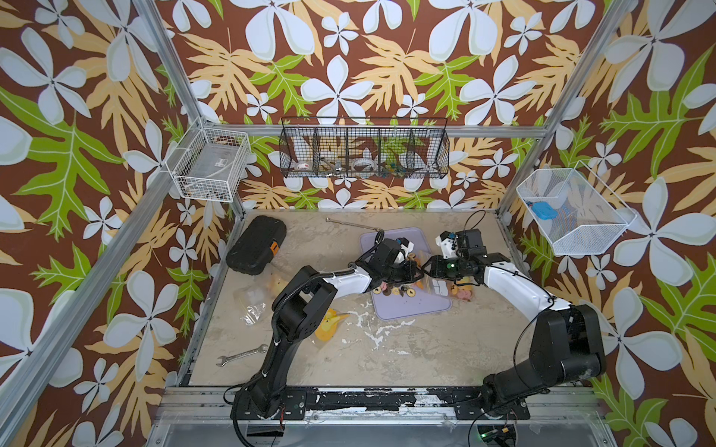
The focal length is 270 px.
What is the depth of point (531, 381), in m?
0.533
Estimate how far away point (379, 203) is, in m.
1.248
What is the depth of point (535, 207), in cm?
88.6
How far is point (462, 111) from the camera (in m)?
0.915
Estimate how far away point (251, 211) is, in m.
1.261
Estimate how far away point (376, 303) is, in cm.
94.9
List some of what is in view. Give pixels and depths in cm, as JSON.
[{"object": "ziploc bag with yellow cookies", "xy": [247, 297], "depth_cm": 93.5}, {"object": "blue object in basket", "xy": [543, 210], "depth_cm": 86.5}, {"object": "black wire basket", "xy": [403, 148], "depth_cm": 98.8}, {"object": "black hard case", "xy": [259, 242], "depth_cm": 103.8}, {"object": "white mesh basket", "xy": [590, 218], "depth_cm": 78.6}, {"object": "white wire basket", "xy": [209, 164], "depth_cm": 87.0}]
